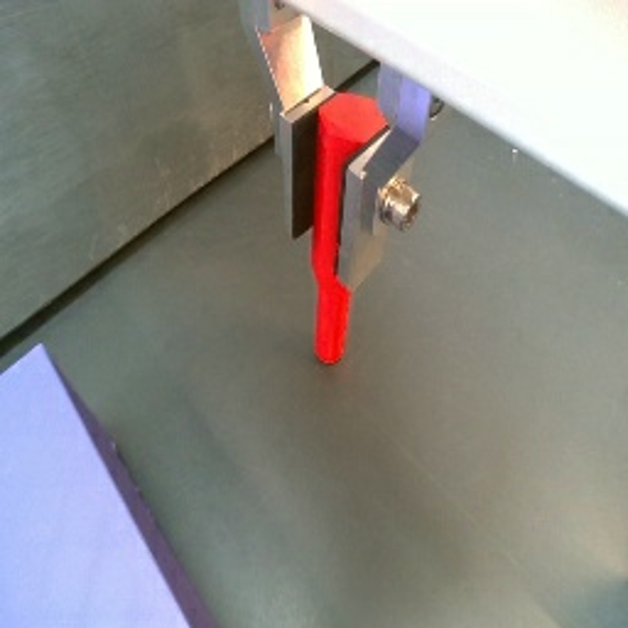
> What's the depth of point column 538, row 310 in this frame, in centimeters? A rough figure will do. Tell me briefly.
The range from the camera to point column 538, row 310 is 21 cm.
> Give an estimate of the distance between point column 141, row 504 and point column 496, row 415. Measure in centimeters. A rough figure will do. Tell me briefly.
From point column 141, row 504 to point column 496, row 415 it is 16 cm.
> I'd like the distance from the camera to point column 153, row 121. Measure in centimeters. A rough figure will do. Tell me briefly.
From the lens, point column 153, row 121 is about 24 cm away.
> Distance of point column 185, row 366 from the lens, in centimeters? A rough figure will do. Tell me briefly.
The depth of point column 185, row 366 is 20 cm.
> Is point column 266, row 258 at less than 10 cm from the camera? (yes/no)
no
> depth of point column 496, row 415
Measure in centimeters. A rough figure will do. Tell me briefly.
Seen from the camera, point column 496, row 415 lies at a depth of 18 cm.
